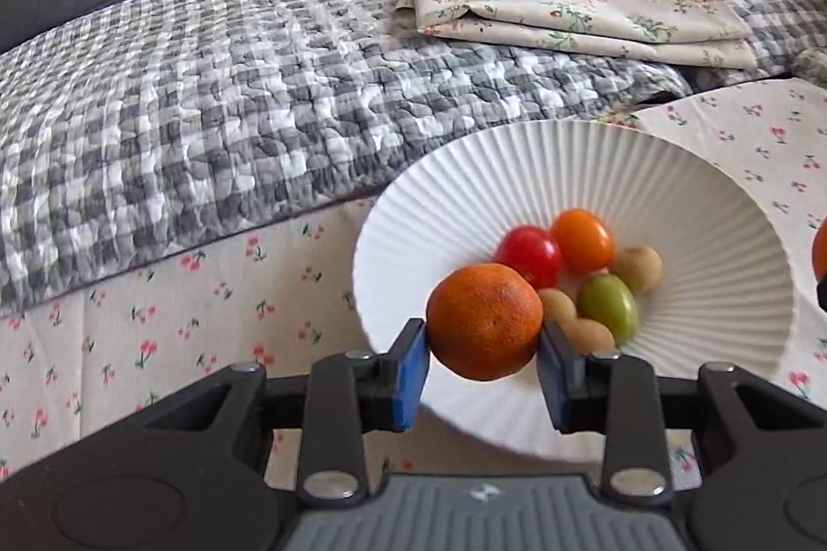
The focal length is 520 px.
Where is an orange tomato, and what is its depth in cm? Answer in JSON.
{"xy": [584, 239], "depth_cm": 25.9}
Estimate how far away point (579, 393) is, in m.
0.099
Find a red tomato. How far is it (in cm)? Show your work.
Location: (530, 255)
Edges: (505, 234), (560, 273)
Span in pixels = √((560 - 505)² + (273 - 234)²) = 67 px
True span ≈ 3.2 cm
Depth = focal length × true span / span in pixels = 520 × 3.2 / 67 = 24.8 cm
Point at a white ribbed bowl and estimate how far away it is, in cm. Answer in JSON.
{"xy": [701, 187], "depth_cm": 28.1}
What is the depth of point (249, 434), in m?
0.075
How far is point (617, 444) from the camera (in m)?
0.070
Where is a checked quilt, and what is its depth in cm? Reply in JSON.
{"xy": [211, 103], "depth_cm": 31.7}
